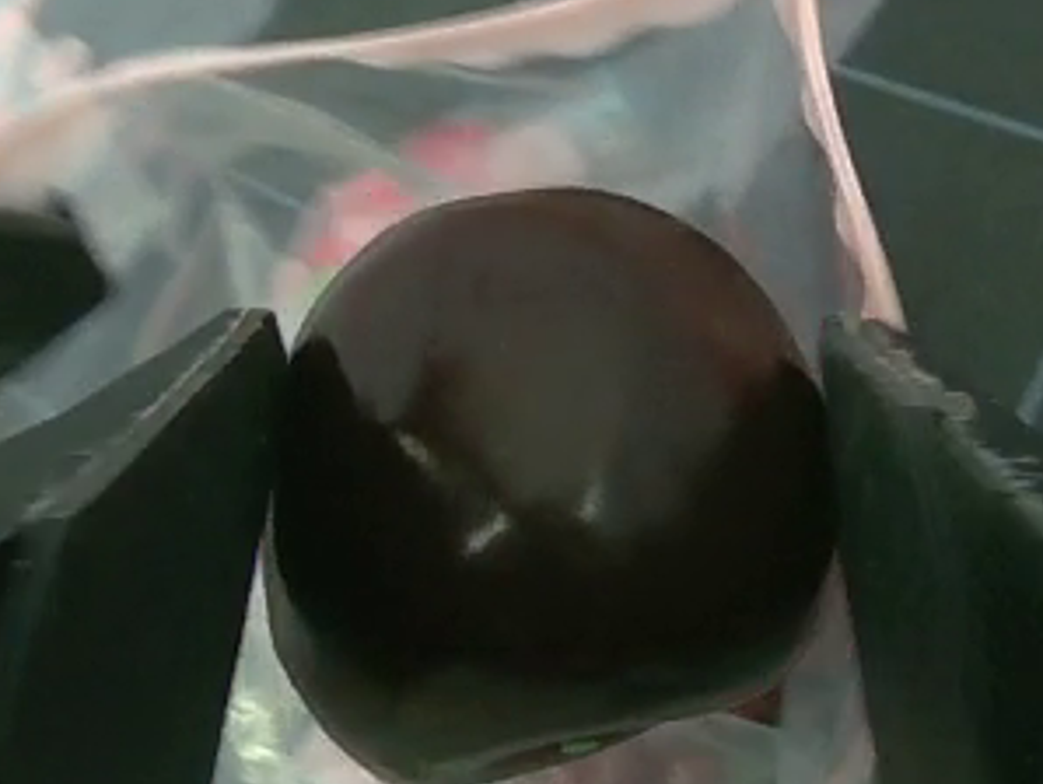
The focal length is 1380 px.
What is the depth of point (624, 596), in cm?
12.6
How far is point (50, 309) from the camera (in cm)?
18.0
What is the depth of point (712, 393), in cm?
13.3
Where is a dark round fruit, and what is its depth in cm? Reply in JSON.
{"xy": [554, 519], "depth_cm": 12.6}
